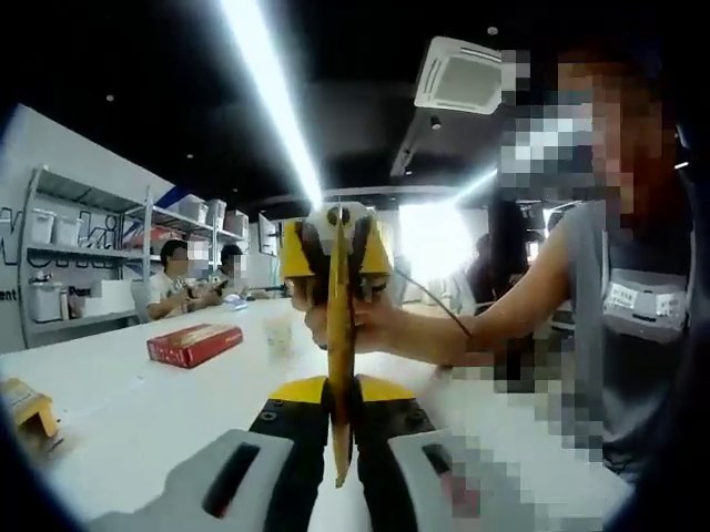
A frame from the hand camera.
What distance is the point at (291,98) from the camera at?
A: 31.2 in
B: 49.1 in
C: 77.1 in
C: 77.1 in
More than 4 in between the camera and the point at (186,437)?
A: No
B: Yes
B: Yes
How much further from the camera does the point at (438,198) appear to be than the point at (171,390)?
A: 404.2 in
B: 192.6 in
C: 91.7 in
D: 848.5 in
B: 192.6 in
For this image, determine the depth of the point at (322,350).
A: 20.9 in
B: 11.6 in
C: 6.5 in
D: 3.6 in
A: 20.9 in
what is distance of the point at (407,121) to the camera
A: 196.2 in
B: 98.5 in
B: 98.5 in
Determine whether the point at (303,372) is located at a distance greater than 8 in from the camera.
A: No
B: Yes
B: Yes
